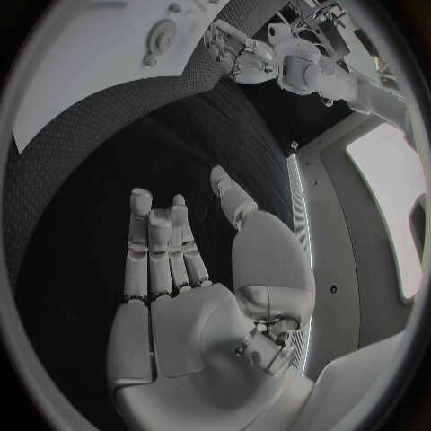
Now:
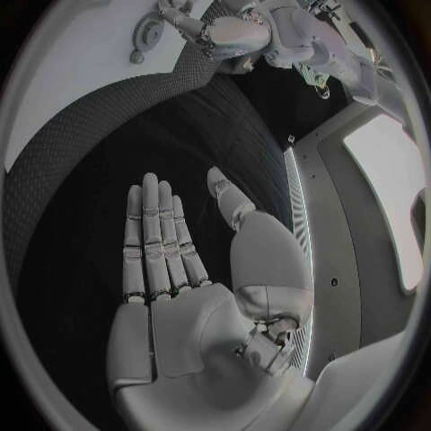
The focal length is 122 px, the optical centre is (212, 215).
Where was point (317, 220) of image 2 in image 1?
[318, 226]
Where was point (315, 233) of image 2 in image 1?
[316, 238]
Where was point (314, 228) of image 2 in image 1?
[315, 234]
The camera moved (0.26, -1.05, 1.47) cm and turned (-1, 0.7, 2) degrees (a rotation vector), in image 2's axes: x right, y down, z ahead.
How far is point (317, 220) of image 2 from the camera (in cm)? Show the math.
In image 1: (318, 226)
Lens distortion: too large to triangulate
Depth by eye ≈ 163.9 cm
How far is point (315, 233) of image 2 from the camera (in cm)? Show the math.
In image 1: (316, 238)
Lens distortion: too large to triangulate
Depth by eye ≈ 160.0 cm
